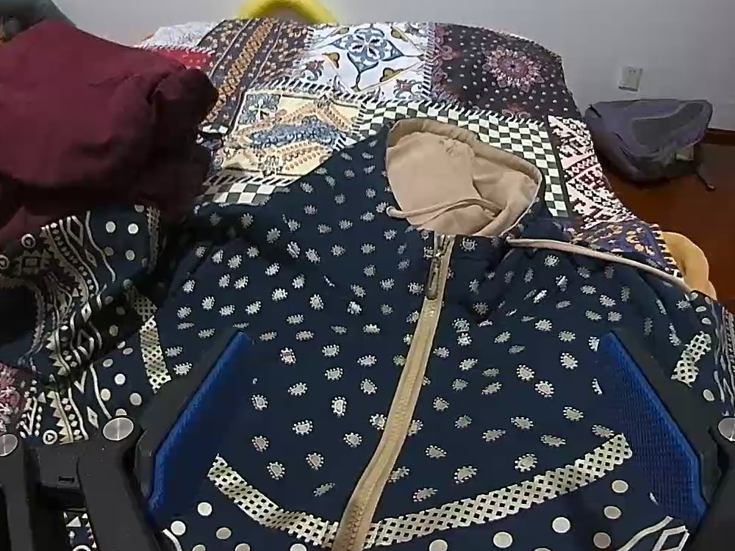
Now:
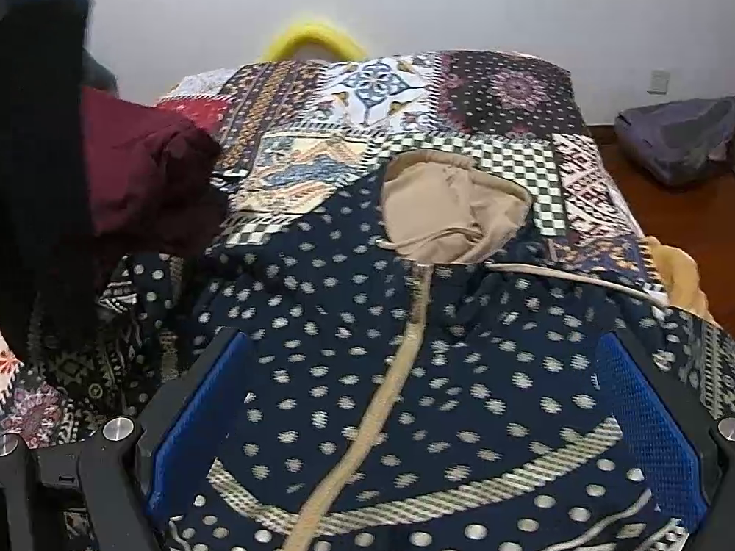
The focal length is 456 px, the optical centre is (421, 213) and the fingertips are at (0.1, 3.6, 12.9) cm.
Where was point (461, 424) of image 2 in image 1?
[510, 409]
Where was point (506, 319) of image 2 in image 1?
[535, 298]
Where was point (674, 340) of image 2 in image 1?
[708, 323]
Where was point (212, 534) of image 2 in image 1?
out of view
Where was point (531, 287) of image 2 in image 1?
[559, 264]
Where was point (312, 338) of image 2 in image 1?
[317, 313]
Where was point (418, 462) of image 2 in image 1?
[472, 452]
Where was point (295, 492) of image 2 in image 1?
[325, 494]
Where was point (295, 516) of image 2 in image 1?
[334, 524]
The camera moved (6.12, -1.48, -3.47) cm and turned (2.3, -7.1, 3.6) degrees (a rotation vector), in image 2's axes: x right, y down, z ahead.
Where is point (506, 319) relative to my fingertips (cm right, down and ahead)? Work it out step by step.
Match in image 1: (535, 298)
Lens distortion: small
With the camera's turn undone = (535, 298) rotated by (-2.3, 7.1, -3.6) degrees = (605, 311)
Shift in x = 605 - 506 = 99 px
Pixels from centre = 605 - 421 = 184 px
Depth = (focal length * move right - pixels from centre * move ahead) / shift = (456 * 6.12 - 184 * (-3.47)) / 99 = (2790.72 - (-638.48)) / 99 = 3429.2 / 99 = 34.6 cm
Right of the camera ≈ 6.6 cm
Down from the camera ≈ 8.4 cm
Offset = (right, down, depth) - fingertips = (6.6, 8.4, 34.6) - (0.1, 3.6, 12.9) = (6.5, 4.8, 21.7) cm
Would closing now pinch that exact spot? no
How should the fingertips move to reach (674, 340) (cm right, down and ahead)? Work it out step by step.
Match in image 1: (708, 323)
Lens distortion: too large to triangulate
Depth ≈ 27.2 cm
Right of the camera ≈ 17.6 cm
Down from the camera ≈ 8.9 cm
Offset = (right, down, depth) - fingertips = (17.6, 8.9, 27.2) - (0.1, 3.6, 12.9) = (17.5, 5.3, 14.3) cm
Would closing now pinch that exact spot? no
